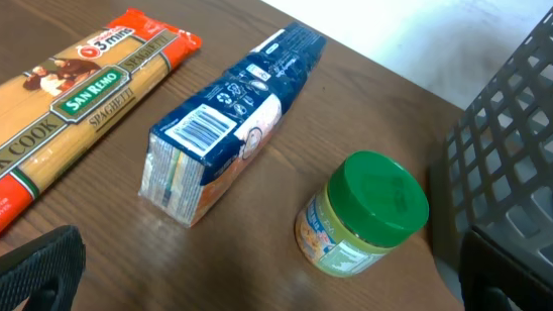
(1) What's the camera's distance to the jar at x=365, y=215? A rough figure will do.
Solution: approx. 211 millimeters
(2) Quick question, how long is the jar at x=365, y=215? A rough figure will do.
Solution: approx. 100 millimeters
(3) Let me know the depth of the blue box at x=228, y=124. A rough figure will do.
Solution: approx. 235 millimeters
